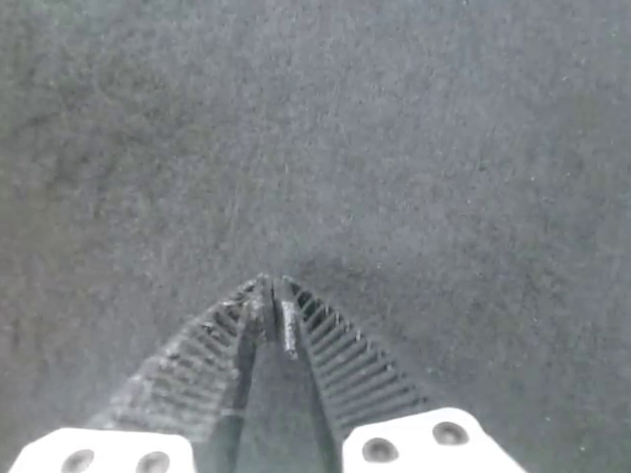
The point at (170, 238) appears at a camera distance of 13.1 cm.
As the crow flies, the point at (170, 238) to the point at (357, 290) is 5.7 cm.
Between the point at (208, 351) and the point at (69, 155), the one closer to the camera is the point at (208, 351).
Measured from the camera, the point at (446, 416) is 7.9 cm away.
